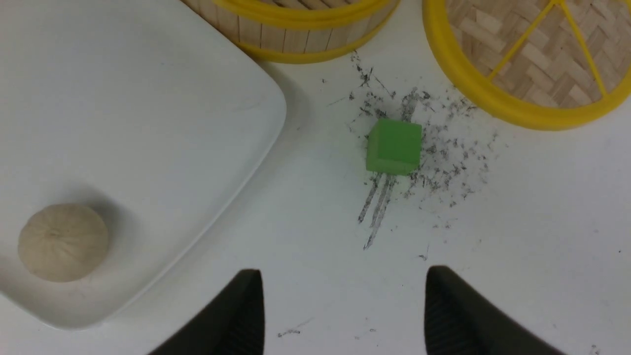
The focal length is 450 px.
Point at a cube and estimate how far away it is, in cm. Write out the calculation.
Pixel: (395, 136)
Edges: (392, 174), (396, 120)
Span in the image = √((396 − 392)² + (174 − 120)²) = 54 px
True span ≈ 4.5 cm
Depth = focal length × true span ÷ span in the image = 450 × 4.5 ÷ 54 = 37.5 cm
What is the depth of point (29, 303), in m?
0.305
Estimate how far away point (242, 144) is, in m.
0.354
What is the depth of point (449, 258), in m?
0.368
